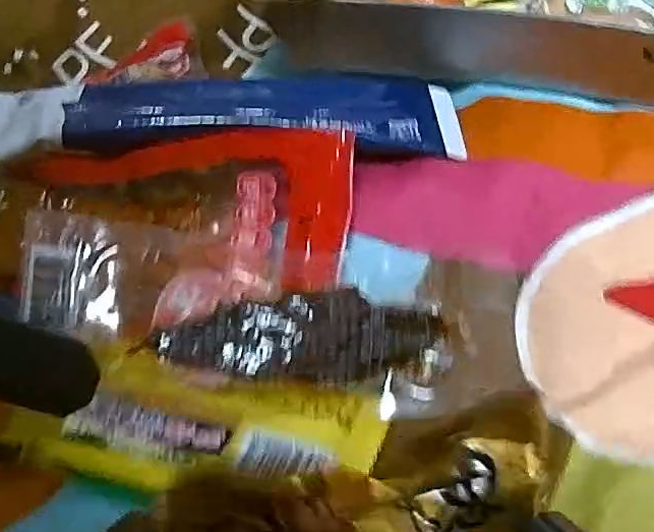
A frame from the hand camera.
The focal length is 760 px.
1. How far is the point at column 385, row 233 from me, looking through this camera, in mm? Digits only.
246
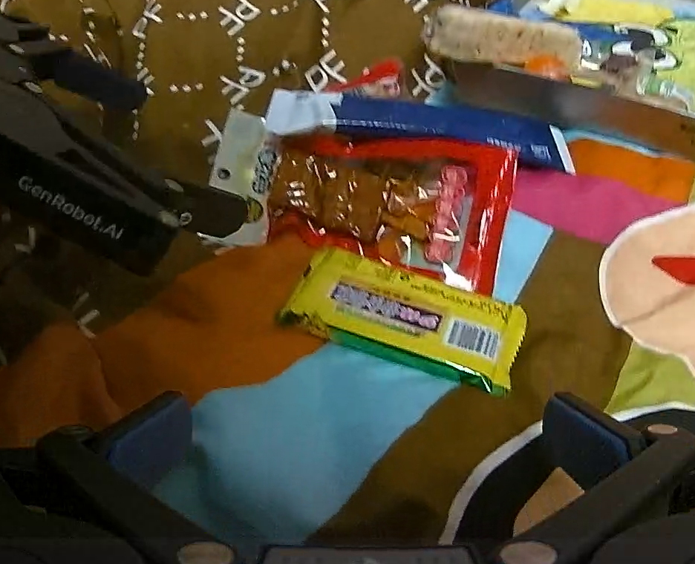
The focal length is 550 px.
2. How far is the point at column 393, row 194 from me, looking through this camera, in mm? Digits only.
293
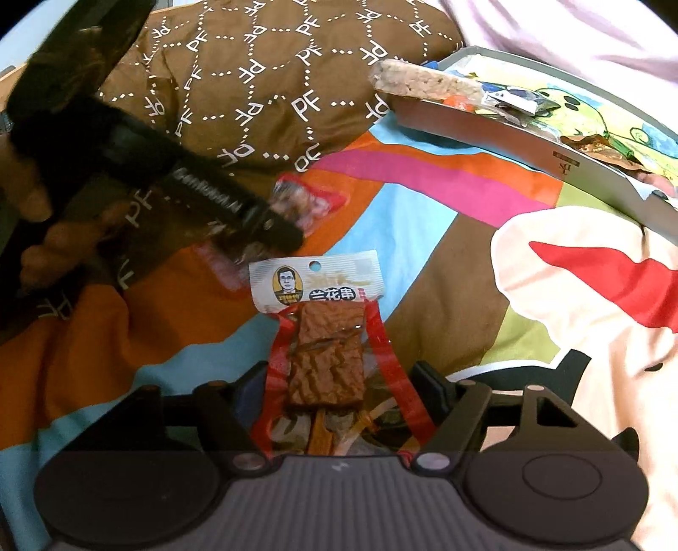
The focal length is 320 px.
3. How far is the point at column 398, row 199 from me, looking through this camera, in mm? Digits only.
224
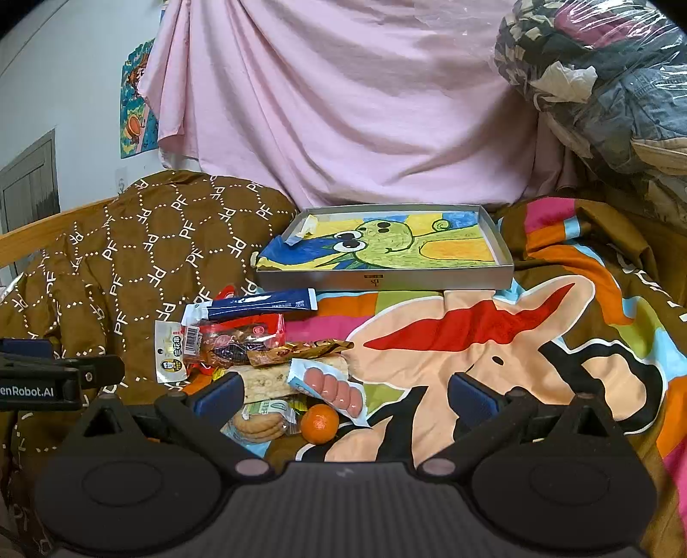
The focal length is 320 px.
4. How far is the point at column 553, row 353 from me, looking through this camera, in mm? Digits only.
265
